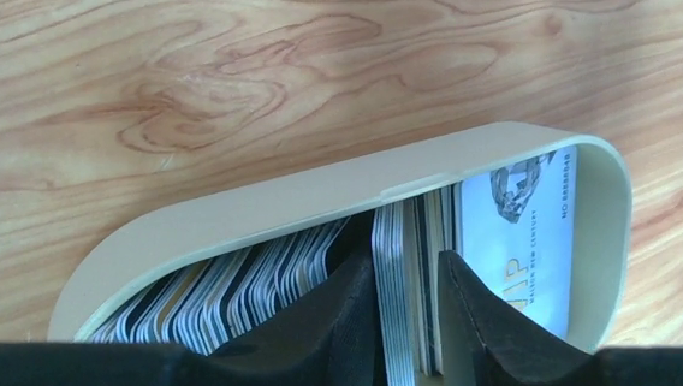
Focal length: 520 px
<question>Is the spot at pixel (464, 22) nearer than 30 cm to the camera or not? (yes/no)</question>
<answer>Yes</answer>
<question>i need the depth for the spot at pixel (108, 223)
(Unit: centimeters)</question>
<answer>Roughly 14.6 cm.</answer>
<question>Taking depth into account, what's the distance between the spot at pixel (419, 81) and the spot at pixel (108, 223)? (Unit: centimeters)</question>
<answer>Somewhere around 10.4 cm.</answer>
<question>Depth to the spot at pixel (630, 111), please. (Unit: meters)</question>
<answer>That's 0.235 m.</answer>
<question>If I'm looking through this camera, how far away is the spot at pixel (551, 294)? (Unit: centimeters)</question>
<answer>19.0 cm.</answer>
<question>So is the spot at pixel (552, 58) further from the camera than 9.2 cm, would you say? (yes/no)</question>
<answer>Yes</answer>
